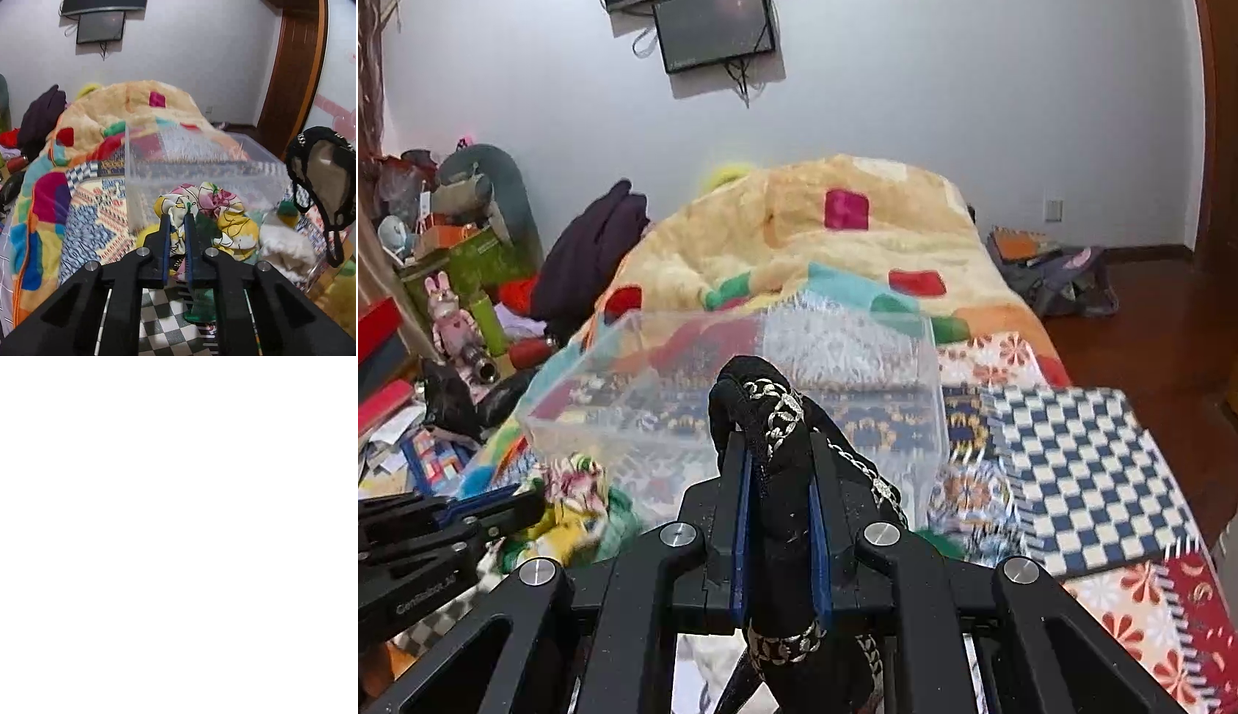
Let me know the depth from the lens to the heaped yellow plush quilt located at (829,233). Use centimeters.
About 77.4 centimeters.
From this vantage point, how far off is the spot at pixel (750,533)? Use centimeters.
About 9.3 centimeters.
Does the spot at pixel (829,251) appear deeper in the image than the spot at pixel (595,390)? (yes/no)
Yes.
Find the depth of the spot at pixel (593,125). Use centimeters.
About 142.7 centimeters.
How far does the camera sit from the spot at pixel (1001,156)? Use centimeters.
About 145.6 centimeters.
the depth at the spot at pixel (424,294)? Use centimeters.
About 130.8 centimeters.
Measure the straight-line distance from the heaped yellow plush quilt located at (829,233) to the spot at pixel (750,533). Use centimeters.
About 72.9 centimeters.
